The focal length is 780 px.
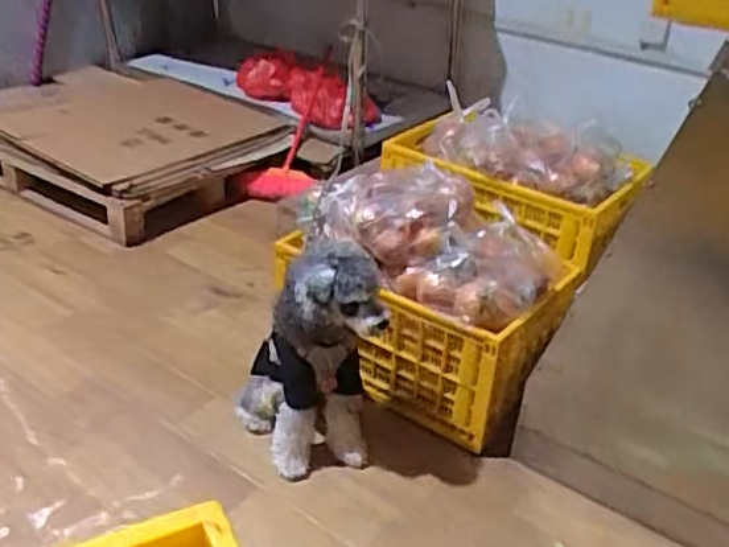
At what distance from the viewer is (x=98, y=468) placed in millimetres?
1678

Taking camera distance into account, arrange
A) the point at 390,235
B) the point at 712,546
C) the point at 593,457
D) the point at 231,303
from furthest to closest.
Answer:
1. the point at 231,303
2. the point at 390,235
3. the point at 593,457
4. the point at 712,546

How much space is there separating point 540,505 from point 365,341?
51.6 centimetres

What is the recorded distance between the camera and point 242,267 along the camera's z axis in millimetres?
2781

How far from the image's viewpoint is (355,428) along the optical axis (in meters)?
1.672

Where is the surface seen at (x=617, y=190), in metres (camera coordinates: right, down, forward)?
(0.603, -0.197, 1.860)

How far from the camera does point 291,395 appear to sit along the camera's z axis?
1.687 m

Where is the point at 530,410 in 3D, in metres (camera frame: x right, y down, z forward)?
(0.356, 0.293, 1.672)

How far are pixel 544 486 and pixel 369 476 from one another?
368 mm

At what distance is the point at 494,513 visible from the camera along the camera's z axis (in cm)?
154.0

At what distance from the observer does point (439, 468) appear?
68.34 inches

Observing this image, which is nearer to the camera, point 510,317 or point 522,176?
point 510,317

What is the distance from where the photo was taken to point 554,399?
5.393 feet

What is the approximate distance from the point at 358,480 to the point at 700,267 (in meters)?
0.781

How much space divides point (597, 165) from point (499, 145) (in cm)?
23.9

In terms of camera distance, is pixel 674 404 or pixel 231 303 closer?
pixel 674 404

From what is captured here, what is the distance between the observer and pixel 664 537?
4.939ft

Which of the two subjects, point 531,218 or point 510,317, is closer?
point 510,317

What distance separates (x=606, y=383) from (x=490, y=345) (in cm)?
24.9

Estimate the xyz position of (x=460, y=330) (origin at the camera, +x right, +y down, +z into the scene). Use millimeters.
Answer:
(198, 119, 1608)

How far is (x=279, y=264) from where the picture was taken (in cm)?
220.6

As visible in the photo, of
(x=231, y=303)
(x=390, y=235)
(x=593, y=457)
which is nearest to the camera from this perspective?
(x=593, y=457)

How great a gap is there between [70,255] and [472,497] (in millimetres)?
1819
